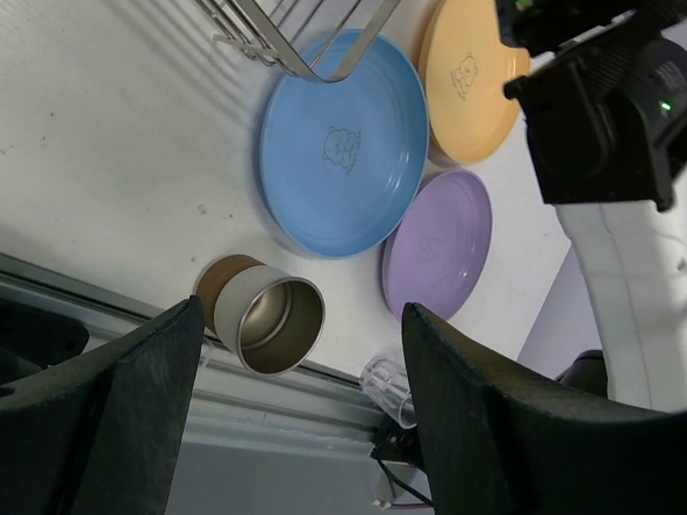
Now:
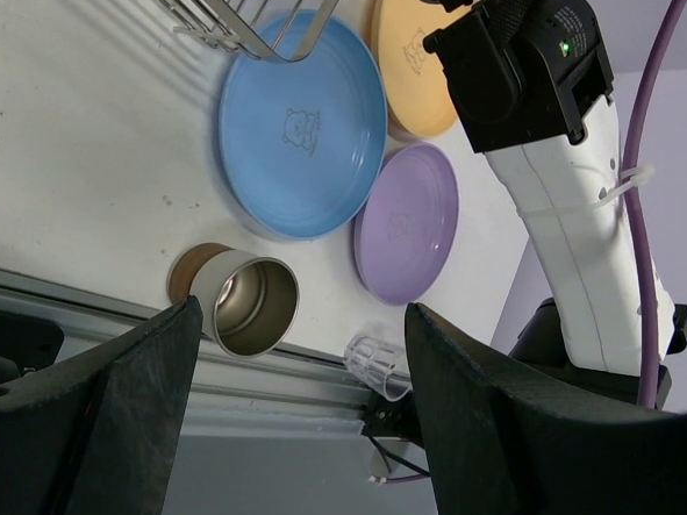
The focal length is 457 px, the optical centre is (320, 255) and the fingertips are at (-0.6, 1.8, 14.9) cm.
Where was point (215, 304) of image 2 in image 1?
[241, 319]
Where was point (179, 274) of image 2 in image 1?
[207, 284]
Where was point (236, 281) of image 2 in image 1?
[263, 297]
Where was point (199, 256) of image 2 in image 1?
[228, 268]
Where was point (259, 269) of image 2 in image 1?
[287, 287]
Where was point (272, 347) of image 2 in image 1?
[293, 366]
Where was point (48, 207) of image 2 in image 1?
[86, 208]
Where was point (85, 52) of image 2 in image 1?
[133, 59]
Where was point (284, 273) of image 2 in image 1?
[311, 294]
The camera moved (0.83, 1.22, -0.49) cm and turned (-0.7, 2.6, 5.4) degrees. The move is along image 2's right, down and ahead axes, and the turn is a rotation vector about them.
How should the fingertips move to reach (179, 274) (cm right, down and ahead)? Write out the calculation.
Match in image 1: (207, 284)
Lens distortion: small
With the camera's turn undone = (207, 284) rotated by (0.7, -2.6, -5.4) degrees = (188, 290)
Parallax in y = 290 − 274 = 16 px
Pixels from centre = 290 − 255 = 35 px
Depth = (focal length × move down − pixels from centre × move ahead) ÷ parallax = (457 × 1.22 − 35 × (-0.49)) ÷ 16 = (557.54 − (-17.15)) ÷ 16 = 574.69 ÷ 16 = 35.9 cm
Right of the camera = (x − centre x) × depth ÷ focal length = (179 − 320) × 35.9 ÷ 457 = -11.1 cm
Down from the camera = (y − centre y) × depth ÷ focal length = (274 − 255) × 35.9 ÷ 457 = 1.5 cm
Offset = (right, down, depth) − fingertips = (-11.1, 1.5, 35.9) − (-0.6, 1.8, 14.9) = (-10.5, -0.3, 21.0) cm
Between the fingers? no
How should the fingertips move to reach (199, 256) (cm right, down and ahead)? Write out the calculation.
Match in image 1: (228, 268)
Lens distortion: small
With the camera's turn undone = (228, 268) rotated by (0.7, -2.6, -5.4) degrees = (208, 272)
Parallax in y = 272 − 256 = 16 px
Pixels from centre = 272 − 255 = 17 px
Depth = (focal length × move down − pixels from centre × move ahead) ÷ parallax = (457 × 1.22 − 17 × (-0.49)) ÷ 16 = (557.54 − (-8.33)) ÷ 16 = 565.87 ÷ 16 = 35.4 cm
Right of the camera = (x − centre x) × depth ÷ focal length = (199 − 320) × 35.4 ÷ 457 = -9.4 cm
Down from the camera = (y − centre y) × depth ÷ focal length = (256 − 255) × 35.4 ÷ 457 = 0.1 cm
Offset = (right, down, depth) − fingertips = (-9.4, 0.1, 35.4) − (-0.6, 1.8, 14.9) = (-8.8, -1.7, 20.5) cm
Between the fingers? no
